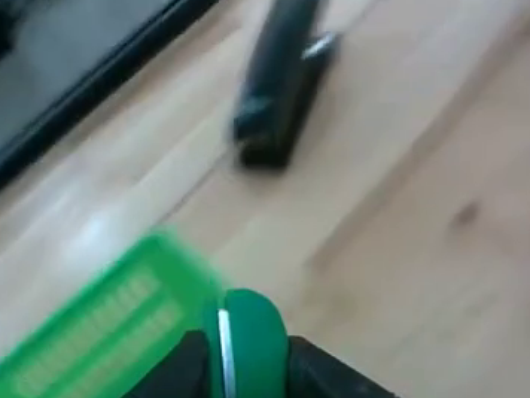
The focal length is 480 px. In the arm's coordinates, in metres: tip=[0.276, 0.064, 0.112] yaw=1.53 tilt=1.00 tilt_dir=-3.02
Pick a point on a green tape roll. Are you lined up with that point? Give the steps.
Green tape roll: at (246, 389)
Where the gripper would land, going straight down: (246, 354)
Offset right in the picture ≈ 0.002 m
Offset up in the picture ≈ -0.013 m
Picture right, in the arm's axes = (cos(yaw), sin(yaw)) = (cos(1.53), sin(1.53)) = (0.041, 0.999)
Picture up, in the arm's axes = (-sin(yaw), cos(yaw)) = (-0.999, 0.041)
Move = offset right * picture right + offset up * picture up = 0.002 * (0.041, 0.999) + (-0.013) * (-0.999, 0.041) = (0.013, 0.001) m
Goal = tip + move = (0.276, 0.064) + (0.013, 0.001) = (0.289, 0.065) m
Length of the move = sqrt(0.013^2 + 0.001^2) = 0.013 m
Lined up (within 0.02 m)? 0.013 < 0.02, so yes
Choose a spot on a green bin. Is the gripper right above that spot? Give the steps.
Green bin: at (94, 357)
Where the gripper would land, going straight down: (246, 354)
Offset right in the picture ≈ -0.096 m
Offset up in the picture ≈ 0.062 m
Picture right, in the arm's axes = (cos(yaw), sin(yaw)) = (cos(1.53), sin(1.53)) = (0.041, 0.999)
Picture up, in the arm's axes = (-sin(yaw), cos(yaw)) = (-0.999, 0.041)
Move = offset right * picture right + offset up * picture up = -0.096 * (0.041, 0.999) + 0.062 * (-0.999, 0.041) = (-0.066, -0.093) m
Goal = tip + move = (0.276, 0.064) + (-0.066, -0.093) = (0.210, -0.029) m
Length of the move = sqrt((-0.066)^2 + (-0.093)^2) = 0.114 m
Lined up (within 0.02 m)? 0.114 >= 0.02, so no
